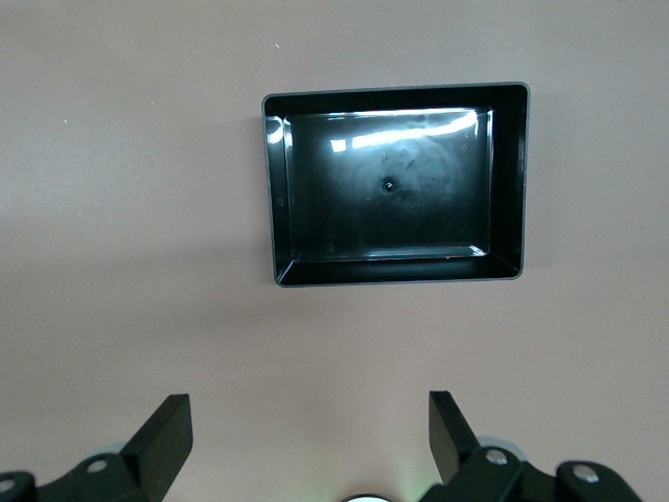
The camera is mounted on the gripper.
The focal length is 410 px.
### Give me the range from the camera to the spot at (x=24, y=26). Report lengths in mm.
571

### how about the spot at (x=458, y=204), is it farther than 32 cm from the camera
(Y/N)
Y.

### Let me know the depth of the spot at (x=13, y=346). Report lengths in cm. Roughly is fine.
67

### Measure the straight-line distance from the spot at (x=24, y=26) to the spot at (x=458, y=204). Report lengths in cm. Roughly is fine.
67

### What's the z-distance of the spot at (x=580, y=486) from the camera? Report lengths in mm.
91

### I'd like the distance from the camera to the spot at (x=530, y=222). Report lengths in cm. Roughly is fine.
60

